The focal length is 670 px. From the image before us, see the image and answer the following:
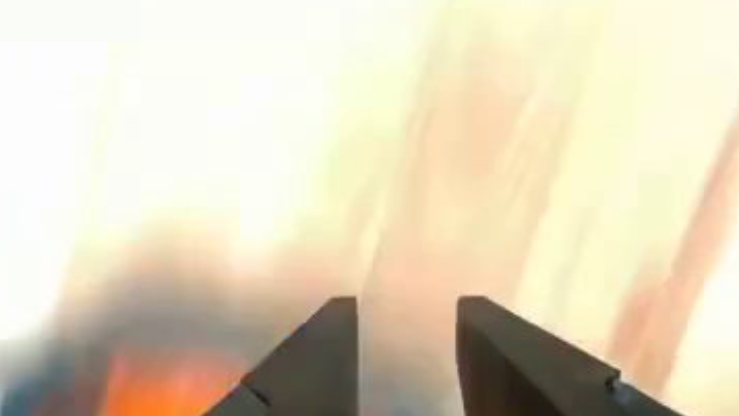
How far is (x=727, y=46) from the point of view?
200 mm

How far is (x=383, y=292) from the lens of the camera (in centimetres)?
22.0

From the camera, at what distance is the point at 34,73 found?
8.08 inches

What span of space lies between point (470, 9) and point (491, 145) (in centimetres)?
4.1

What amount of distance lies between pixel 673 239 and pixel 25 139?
0.208 meters

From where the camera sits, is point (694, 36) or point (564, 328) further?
point (564, 328)

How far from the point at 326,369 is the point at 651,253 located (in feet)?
0.549

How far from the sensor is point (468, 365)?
98mm

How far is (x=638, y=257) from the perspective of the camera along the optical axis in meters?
0.215

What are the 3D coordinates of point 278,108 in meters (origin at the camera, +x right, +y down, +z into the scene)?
(-0.028, -0.031, 0.207)

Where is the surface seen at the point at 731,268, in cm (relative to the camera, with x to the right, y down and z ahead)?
(11.5, 1.9, 21.6)

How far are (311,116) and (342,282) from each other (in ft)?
0.179

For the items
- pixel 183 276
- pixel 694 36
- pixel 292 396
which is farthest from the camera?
pixel 183 276

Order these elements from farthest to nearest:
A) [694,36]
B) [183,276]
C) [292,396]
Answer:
[183,276] → [694,36] → [292,396]

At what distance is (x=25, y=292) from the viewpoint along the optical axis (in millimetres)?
222

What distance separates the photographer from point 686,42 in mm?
200

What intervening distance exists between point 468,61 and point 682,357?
12.0cm

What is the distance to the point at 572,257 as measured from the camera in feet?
0.708

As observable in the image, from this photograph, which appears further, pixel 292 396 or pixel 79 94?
pixel 79 94

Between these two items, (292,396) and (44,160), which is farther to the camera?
(44,160)

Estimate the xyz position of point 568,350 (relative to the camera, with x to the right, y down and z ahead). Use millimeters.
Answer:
(25, 18, 85)

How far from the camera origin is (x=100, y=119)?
0.683ft

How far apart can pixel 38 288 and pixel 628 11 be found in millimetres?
207
